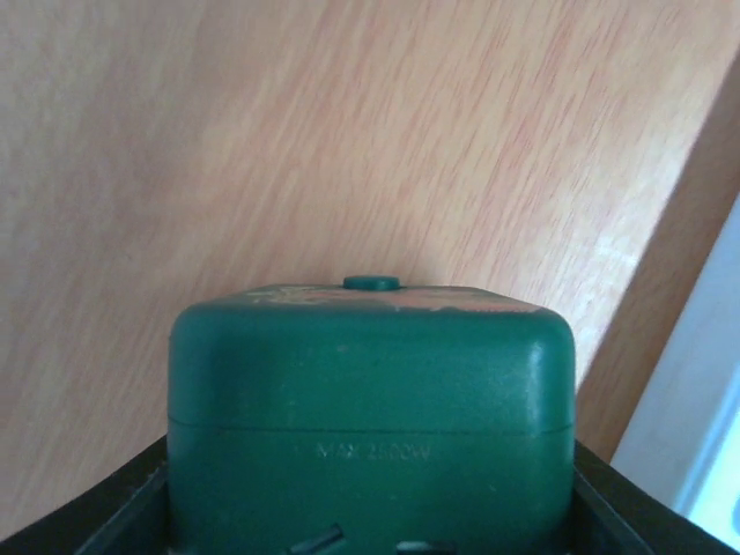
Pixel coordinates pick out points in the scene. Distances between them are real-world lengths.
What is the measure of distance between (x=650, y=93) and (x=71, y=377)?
0.18 metres

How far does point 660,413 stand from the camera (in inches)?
4.41

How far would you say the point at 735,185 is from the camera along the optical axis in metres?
0.12

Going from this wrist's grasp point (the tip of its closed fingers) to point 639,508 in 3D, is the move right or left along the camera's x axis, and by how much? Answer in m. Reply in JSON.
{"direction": "right", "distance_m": 0.035}

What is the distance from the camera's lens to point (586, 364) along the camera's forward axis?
125 mm

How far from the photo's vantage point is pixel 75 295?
0.12 m

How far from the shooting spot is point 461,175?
0.12 metres

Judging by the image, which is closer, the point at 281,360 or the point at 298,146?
the point at 281,360

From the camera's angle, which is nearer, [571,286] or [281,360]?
[281,360]

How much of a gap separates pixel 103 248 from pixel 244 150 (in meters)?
0.05

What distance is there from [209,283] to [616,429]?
12.0 cm

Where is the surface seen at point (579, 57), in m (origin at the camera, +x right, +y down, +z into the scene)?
(0.059, -0.060, 0.124)

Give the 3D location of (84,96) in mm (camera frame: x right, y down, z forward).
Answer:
(-77, -49, 123)

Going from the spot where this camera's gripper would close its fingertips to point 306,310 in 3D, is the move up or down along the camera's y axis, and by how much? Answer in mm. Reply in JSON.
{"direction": "up", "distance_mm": 29}

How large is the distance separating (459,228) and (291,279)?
0.05 metres

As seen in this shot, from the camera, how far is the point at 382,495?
5.6 cm

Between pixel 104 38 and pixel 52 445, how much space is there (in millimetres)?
113

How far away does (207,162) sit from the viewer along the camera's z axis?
0.12 metres

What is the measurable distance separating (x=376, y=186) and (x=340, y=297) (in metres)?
0.06

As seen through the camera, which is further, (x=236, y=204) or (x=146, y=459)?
(x=236, y=204)

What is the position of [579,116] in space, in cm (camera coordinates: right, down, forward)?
(5.9, -4.4, 12.4)

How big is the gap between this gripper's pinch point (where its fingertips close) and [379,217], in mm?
57

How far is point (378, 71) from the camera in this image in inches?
4.86

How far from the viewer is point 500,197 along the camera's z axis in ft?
0.41

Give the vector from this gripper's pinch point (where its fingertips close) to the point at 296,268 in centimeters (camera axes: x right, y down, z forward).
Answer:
(-2.0, -3.5, 2.9)
